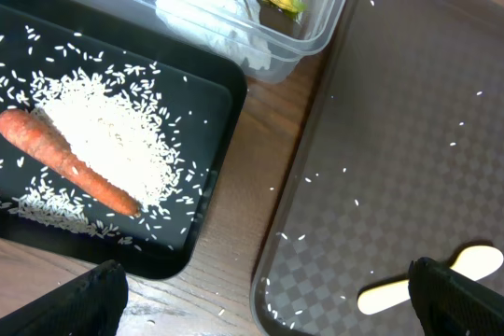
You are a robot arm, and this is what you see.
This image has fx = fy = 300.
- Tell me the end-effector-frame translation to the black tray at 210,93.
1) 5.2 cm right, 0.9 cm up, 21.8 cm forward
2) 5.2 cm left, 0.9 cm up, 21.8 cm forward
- 2
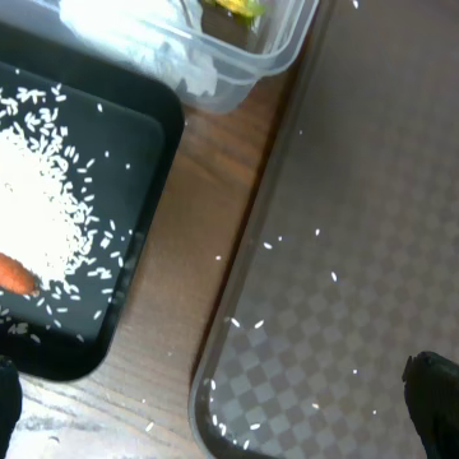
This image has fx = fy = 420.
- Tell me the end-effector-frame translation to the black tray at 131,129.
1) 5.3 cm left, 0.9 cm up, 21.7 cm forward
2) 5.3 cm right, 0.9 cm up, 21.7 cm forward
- 1
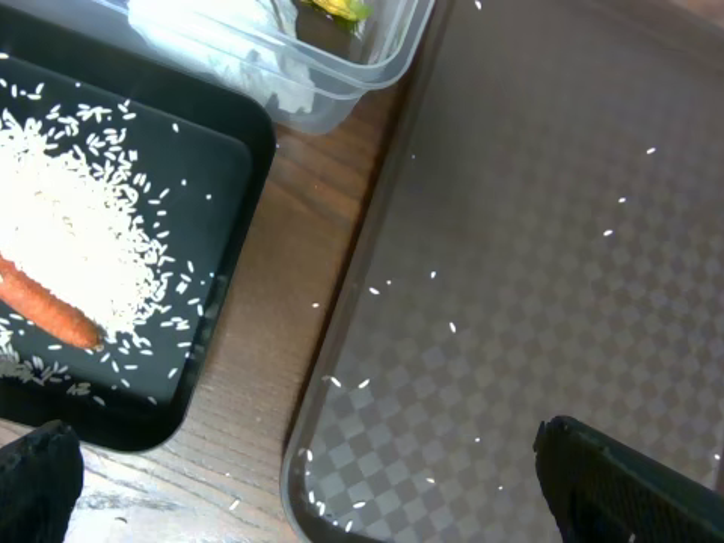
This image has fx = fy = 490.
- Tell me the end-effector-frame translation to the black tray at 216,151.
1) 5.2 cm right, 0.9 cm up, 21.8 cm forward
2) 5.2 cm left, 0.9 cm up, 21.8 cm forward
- 2
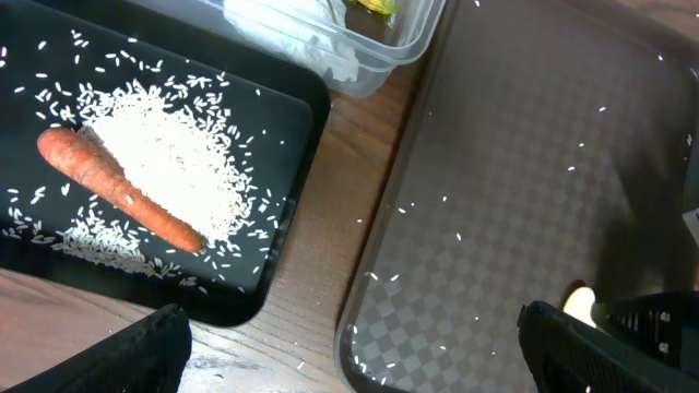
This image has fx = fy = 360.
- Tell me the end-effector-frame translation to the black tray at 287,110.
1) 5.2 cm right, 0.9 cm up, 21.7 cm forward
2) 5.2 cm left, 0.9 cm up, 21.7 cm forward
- 2
